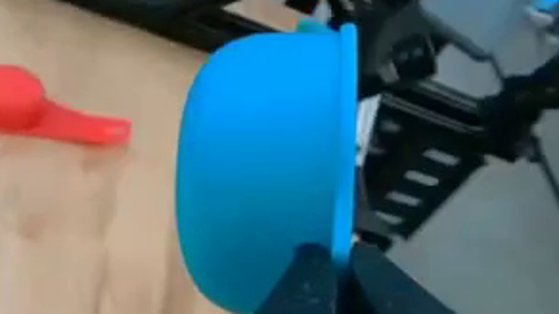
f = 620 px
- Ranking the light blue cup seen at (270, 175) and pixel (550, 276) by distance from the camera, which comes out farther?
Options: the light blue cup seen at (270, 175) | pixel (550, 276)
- pixel (550, 276)
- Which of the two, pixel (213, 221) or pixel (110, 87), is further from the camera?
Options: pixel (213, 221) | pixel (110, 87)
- pixel (110, 87)
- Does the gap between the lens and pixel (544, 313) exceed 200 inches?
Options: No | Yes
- No
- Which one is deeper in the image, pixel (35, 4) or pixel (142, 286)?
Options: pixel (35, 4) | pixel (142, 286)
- pixel (35, 4)
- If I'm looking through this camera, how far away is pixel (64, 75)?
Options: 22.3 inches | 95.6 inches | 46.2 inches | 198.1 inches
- 22.3 inches
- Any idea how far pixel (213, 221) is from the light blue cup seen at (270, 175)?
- 0.6 inches
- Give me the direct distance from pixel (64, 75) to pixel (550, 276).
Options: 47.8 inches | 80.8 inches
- 80.8 inches
